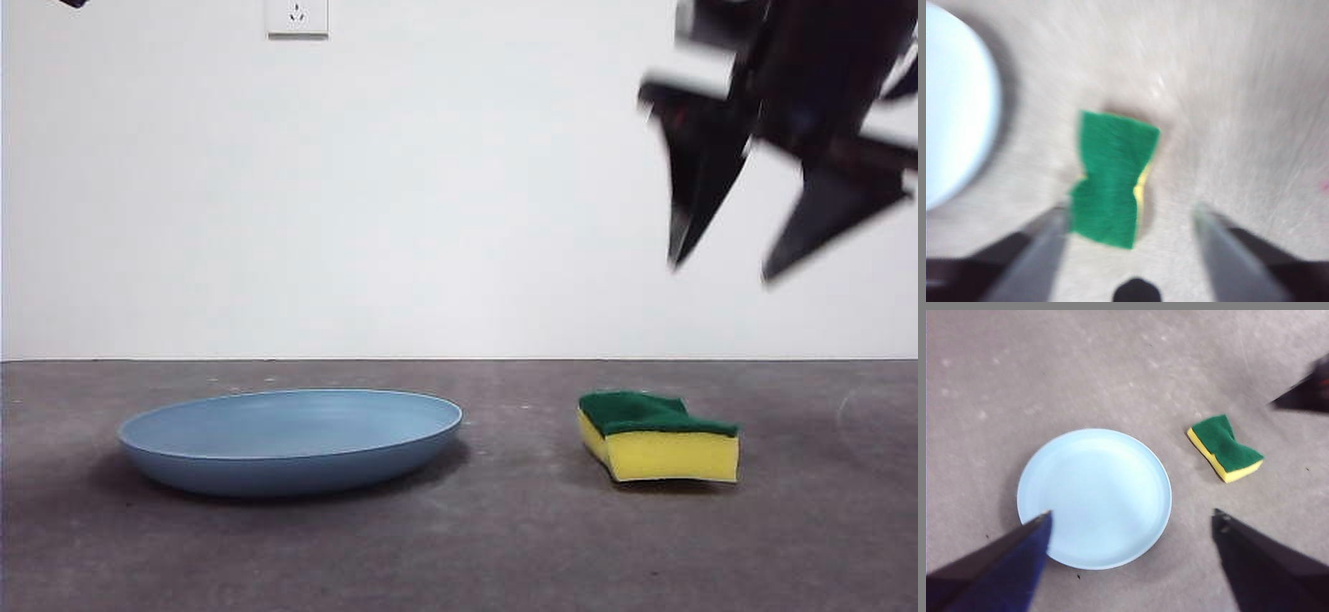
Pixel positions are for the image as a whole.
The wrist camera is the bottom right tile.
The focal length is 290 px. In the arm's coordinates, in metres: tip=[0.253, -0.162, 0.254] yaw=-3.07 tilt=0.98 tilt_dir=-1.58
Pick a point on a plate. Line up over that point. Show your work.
Plate: pixel (1094, 497)
Going straight down, the gripper lands at: (1110, 607)
Error right in the image ≈ -0.028 m
Error up in the image ≈ 0.133 m
Image right, in the arm's axes = (cos(yaw), sin(yaw)) = (cos(-3.07), sin(-3.07)) = (-0.997, -0.072)
Image up, in the arm's axes = (-sin(yaw), cos(yaw)) = (0.072, -0.997)
Move = error right × image right + error up × image up = -0.028 × (-0.997, -0.072) + 0.133 × (0.072, -0.997) = (0.037, -0.131) m
New position = tip + move = (0.253, -0.162) + (0.037, -0.131) = (0.290, -0.293) m
Distance to move = √(0.037² + (-0.131)²) = 0.136 m
Lined up before the move (within 0.02 m)? 0.136 ≥ 0.02, so no
